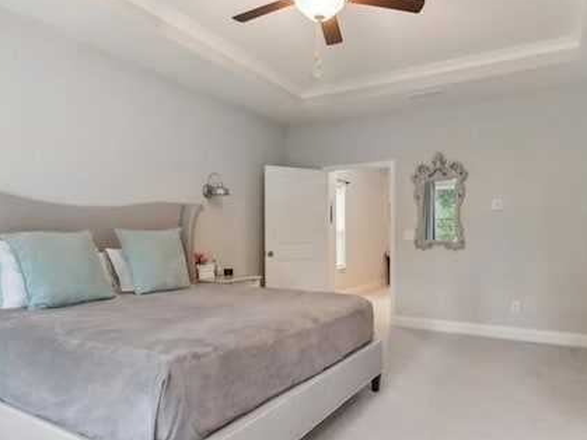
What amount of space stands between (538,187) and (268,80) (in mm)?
3017

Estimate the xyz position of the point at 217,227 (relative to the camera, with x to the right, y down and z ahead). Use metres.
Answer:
(-0.84, 0.10, 4.81)

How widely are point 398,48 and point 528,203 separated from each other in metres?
2.13

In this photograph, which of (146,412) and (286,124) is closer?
(146,412)

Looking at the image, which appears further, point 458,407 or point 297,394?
point 458,407

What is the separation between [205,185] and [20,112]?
184cm

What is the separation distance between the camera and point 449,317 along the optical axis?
15.7 ft

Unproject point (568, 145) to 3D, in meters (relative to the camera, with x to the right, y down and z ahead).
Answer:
(2.79, -0.75, 4.25)

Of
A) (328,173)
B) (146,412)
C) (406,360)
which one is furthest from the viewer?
(328,173)

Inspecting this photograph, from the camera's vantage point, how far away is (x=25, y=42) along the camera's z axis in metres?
3.17

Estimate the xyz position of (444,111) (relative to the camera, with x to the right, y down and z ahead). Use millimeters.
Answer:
(1754, -1241, 4924)

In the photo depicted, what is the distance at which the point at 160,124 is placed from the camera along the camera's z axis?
4164 millimetres

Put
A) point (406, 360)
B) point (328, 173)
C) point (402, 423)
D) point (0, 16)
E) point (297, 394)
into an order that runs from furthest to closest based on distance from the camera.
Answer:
point (328, 173), point (406, 360), point (0, 16), point (402, 423), point (297, 394)

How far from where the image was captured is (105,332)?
72.0 inches

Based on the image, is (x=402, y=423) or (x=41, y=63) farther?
(x=41, y=63)

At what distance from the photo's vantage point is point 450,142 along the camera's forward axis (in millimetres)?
4887

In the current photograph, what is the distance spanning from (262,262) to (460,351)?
2.59 m

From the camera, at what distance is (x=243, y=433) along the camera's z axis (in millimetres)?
1610

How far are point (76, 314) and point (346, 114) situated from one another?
4.04 m

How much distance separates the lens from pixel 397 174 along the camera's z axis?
5215mm

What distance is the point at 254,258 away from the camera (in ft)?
17.5

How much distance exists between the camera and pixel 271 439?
5.84 ft

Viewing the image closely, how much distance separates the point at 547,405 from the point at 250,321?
2108mm
